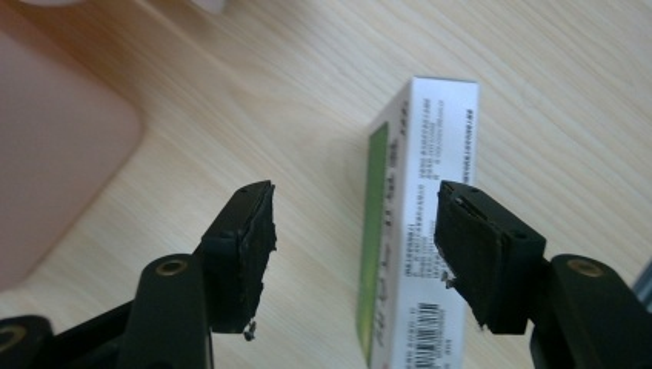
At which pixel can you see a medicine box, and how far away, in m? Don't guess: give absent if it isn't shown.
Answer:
(419, 231), 0.133 m
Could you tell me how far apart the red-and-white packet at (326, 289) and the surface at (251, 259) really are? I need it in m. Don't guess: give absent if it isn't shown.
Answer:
absent
